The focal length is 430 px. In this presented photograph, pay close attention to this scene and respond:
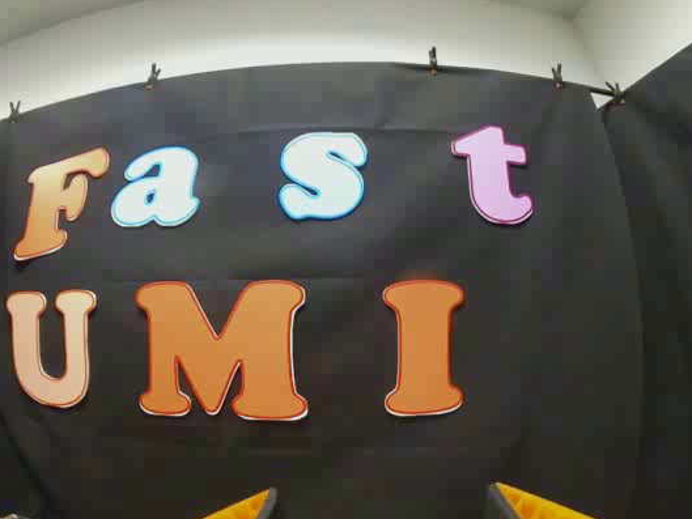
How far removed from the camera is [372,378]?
77.8 centimetres

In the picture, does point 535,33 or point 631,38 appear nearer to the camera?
point 631,38

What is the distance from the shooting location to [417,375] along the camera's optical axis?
0.781 meters

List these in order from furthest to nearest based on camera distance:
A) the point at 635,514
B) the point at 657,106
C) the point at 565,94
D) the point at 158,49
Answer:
the point at 158,49, the point at 565,94, the point at 657,106, the point at 635,514

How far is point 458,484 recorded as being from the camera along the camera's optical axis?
0.718 meters

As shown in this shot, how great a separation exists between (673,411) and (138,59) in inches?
77.10

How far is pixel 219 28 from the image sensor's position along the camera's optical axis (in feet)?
4.126

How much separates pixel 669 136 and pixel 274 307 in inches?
40.83

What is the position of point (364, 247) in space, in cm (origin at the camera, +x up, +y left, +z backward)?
(2.7, -3.6, -84.1)

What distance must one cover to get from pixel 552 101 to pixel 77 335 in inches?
52.71

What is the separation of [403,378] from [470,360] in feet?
0.468

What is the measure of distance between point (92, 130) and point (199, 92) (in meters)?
0.303

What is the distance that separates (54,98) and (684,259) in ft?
6.590

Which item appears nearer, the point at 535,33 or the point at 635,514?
the point at 635,514

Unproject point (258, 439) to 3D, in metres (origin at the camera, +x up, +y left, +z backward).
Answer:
(-0.393, 0.178, -0.734)

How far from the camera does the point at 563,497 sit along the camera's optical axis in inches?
26.81

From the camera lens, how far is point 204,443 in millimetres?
720

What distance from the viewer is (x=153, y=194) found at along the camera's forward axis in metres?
0.850

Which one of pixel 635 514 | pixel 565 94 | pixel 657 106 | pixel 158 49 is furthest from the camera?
pixel 158 49

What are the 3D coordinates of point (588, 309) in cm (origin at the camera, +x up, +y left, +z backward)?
(-11.1, -53.4, -81.0)

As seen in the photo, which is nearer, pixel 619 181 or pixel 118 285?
pixel 118 285

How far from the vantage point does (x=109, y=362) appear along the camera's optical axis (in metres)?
0.737

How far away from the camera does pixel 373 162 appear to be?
89.9 centimetres
